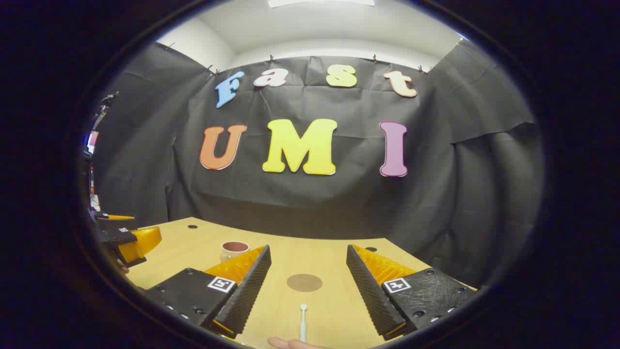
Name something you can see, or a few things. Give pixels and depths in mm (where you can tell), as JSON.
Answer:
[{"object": "white toothbrush", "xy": [302, 324]}, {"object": "cup", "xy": [234, 250]}, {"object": "coaster", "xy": [304, 282], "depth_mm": 340}]

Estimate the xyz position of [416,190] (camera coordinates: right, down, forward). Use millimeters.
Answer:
(539, 68, 668)

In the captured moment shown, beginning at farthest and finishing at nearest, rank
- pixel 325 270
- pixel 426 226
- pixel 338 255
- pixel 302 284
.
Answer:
pixel 426 226, pixel 338 255, pixel 325 270, pixel 302 284

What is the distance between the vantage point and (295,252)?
545mm

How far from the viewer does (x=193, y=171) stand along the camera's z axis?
0.778 metres

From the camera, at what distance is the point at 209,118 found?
85.1cm

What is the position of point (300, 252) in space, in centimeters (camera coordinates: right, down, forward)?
(-4.4, 32.9, 54.7)

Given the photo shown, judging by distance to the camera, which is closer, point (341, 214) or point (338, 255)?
point (338, 255)

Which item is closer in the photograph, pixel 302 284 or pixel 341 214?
pixel 302 284

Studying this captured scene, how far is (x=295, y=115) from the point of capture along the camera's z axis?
0.796 meters

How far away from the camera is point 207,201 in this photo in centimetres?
74.7

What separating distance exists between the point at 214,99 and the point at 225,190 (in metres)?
0.823

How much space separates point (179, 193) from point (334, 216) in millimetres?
1014

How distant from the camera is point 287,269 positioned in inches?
16.03

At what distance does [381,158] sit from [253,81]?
105.9 cm

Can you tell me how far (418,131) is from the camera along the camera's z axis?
26.33 inches

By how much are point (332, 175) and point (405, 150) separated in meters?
0.412

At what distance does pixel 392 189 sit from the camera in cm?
68.8
